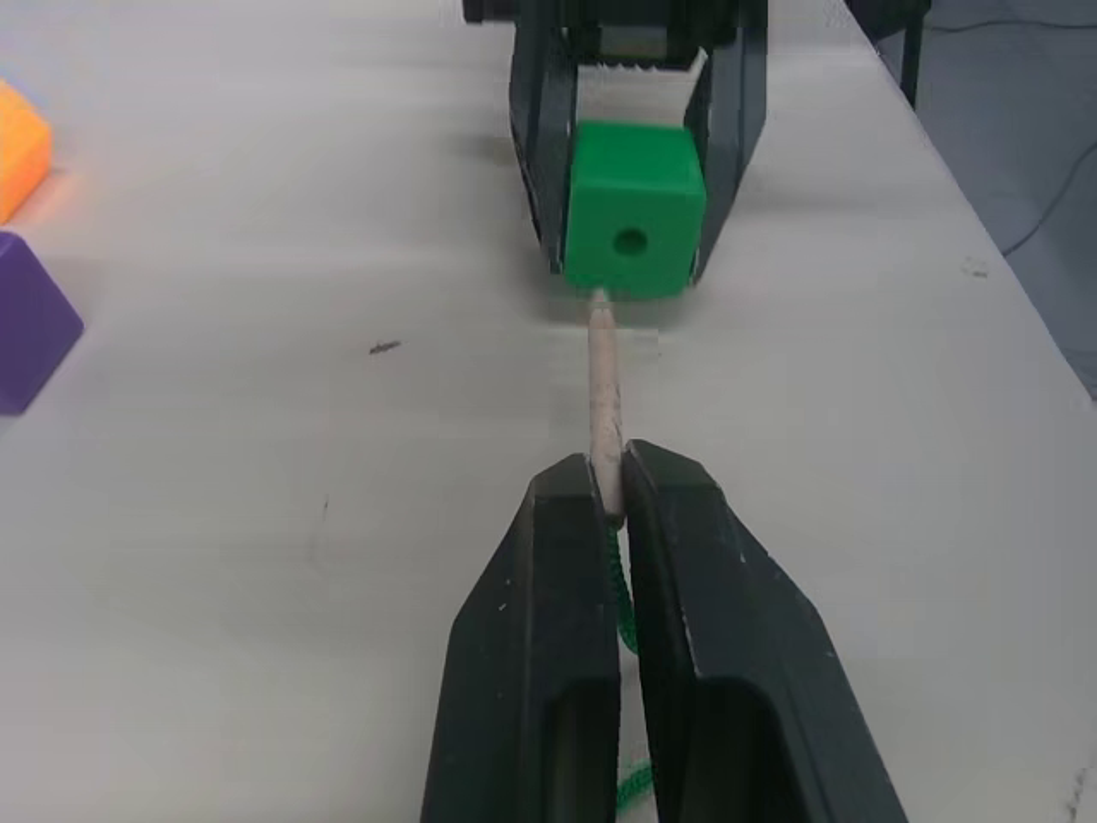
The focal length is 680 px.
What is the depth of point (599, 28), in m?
0.17
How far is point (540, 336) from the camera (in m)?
0.16
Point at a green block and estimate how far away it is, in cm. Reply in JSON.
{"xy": [638, 180], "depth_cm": 13.7}
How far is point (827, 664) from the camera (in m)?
0.06
